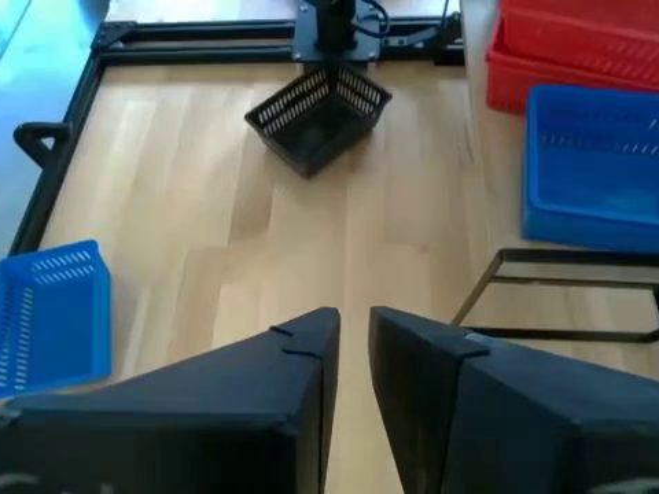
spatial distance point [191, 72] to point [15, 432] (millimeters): 775
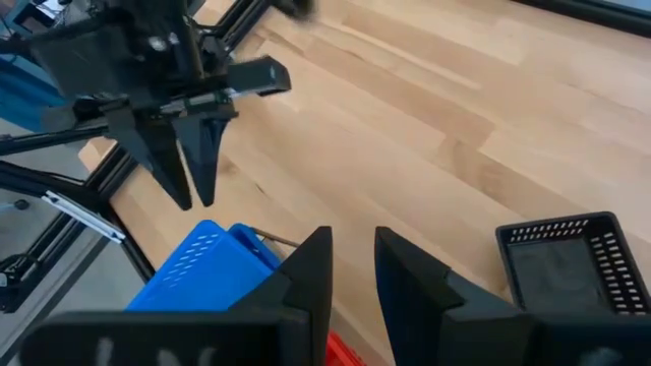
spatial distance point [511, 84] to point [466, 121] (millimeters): 82
